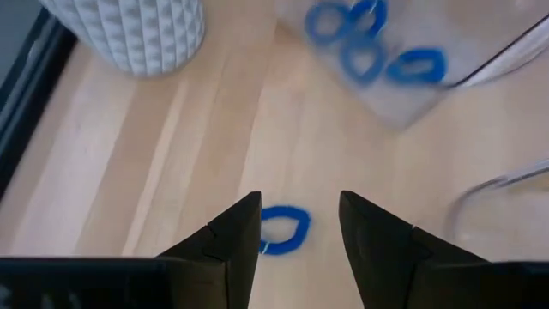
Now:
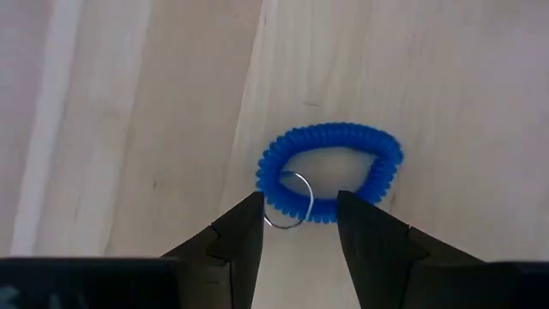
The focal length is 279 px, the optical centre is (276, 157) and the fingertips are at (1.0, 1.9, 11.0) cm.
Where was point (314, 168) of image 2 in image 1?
[272, 228]
